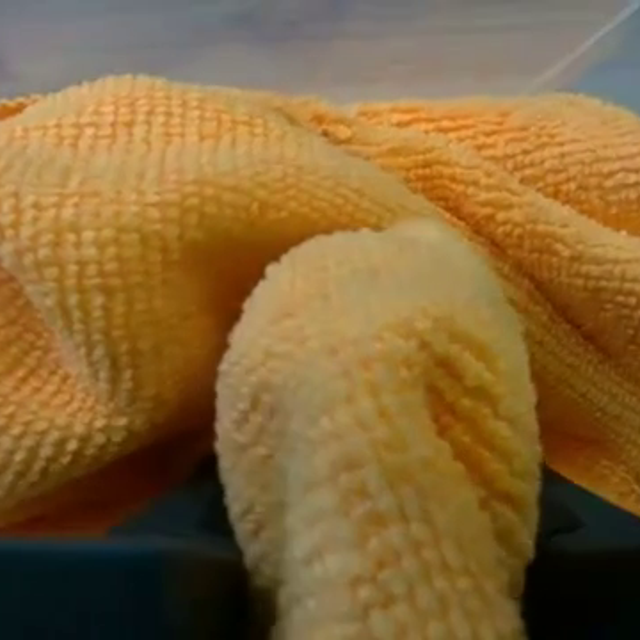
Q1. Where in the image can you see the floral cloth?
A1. floral cloth not found

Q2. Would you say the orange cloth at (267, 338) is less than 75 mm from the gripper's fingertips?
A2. yes

